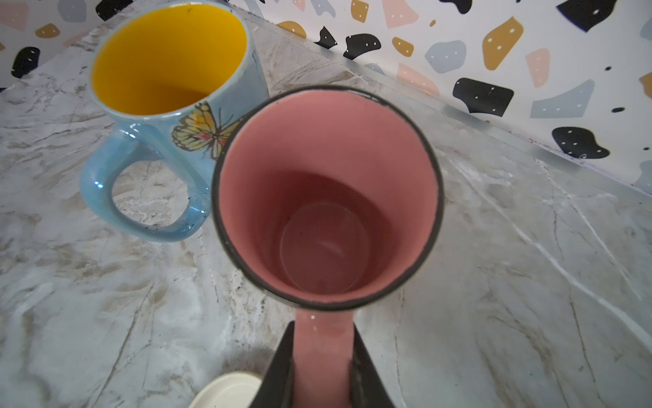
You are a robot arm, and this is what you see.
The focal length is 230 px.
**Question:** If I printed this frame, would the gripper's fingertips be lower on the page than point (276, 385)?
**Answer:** No.

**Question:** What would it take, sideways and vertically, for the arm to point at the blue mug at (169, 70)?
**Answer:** 97 millimeters to the left and 92 millimeters up, roughly.

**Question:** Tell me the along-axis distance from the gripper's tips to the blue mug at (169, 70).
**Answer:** The blue mug at (169, 70): 110 millimeters.

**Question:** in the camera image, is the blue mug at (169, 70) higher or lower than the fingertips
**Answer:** In the camera image, the blue mug at (169, 70) appears higher than the fingertips.

